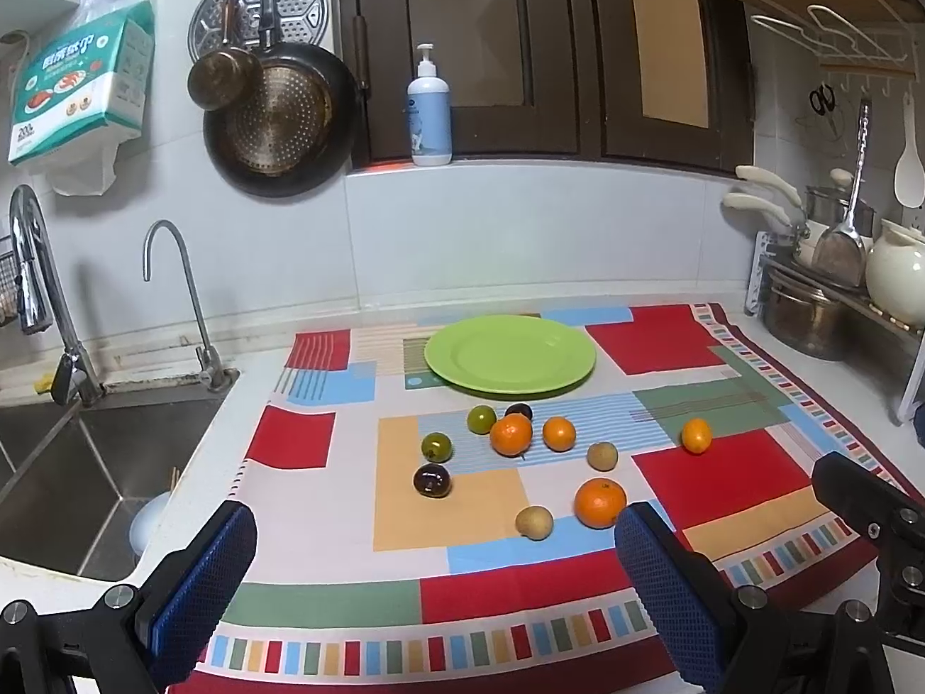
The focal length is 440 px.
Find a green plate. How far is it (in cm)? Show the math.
Pixel: (509, 355)
Edges: (425, 355), (595, 355)
Span in the image = 595 - 425 = 170 px
Actual span: about 21.6 cm
Distance from the camera = focal length * actual span / span in the image = 440 * 21.6 / 170 = 55.9 cm
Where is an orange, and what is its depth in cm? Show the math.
Pixel: (509, 436)
Edges: (496, 451), (527, 419)
Span in the image = sqrt((527 - 496)^2 + (451 - 419)^2) = 45 px
Actual span: about 4.0 cm
Distance from the camera = focal length * actual span / span in the image = 440 * 4.0 / 45 = 39.1 cm
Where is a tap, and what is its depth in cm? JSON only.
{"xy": [71, 371], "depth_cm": 51.3}
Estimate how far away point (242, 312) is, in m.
0.636
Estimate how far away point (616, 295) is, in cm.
65.4
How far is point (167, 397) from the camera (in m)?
0.568
